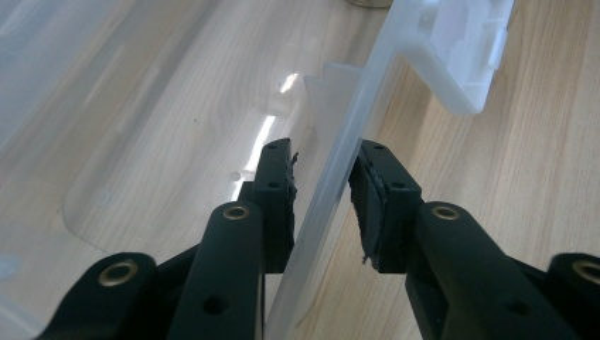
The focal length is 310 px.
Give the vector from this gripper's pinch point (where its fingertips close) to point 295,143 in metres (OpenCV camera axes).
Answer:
(-0.013, -0.018, 0.077)

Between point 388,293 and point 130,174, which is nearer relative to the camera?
point 388,293

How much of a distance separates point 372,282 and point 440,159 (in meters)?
0.077

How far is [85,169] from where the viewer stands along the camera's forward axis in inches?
8.10

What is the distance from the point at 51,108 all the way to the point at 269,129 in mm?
173

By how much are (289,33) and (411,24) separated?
140 millimetres

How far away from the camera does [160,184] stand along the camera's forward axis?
0.632ft

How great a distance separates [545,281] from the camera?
6.1 cm

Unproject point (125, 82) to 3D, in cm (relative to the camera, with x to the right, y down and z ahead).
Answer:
(-13.0, -6.5, 22.7)

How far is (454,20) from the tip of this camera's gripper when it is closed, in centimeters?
7.6

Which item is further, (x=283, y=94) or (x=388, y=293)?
(x=283, y=94)

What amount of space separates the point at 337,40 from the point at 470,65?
10.6 cm

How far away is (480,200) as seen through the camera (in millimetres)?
160

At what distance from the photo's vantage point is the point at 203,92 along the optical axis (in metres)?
0.213

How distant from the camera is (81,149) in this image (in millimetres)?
212

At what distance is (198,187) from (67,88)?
14.6 centimetres

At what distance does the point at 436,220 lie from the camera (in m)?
0.071

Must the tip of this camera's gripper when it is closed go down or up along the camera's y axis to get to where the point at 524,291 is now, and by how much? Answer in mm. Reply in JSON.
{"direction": "down", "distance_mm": 19}

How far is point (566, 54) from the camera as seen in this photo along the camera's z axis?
181 millimetres

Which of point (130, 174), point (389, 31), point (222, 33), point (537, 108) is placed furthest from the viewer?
point (222, 33)

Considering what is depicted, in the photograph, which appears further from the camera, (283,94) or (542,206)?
(283,94)

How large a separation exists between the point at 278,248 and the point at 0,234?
227 mm

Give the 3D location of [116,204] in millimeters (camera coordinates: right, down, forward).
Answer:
(-116, 22, 193)

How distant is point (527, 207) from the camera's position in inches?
6.13

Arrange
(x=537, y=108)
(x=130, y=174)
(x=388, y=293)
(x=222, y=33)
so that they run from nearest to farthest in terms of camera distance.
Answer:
(x=388, y=293) → (x=537, y=108) → (x=130, y=174) → (x=222, y=33)

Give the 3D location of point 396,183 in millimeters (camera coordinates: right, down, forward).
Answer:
(25, 3, 79)

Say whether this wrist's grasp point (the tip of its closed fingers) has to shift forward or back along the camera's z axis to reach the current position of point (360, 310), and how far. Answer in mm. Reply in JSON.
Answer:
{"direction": "forward", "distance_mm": 40}
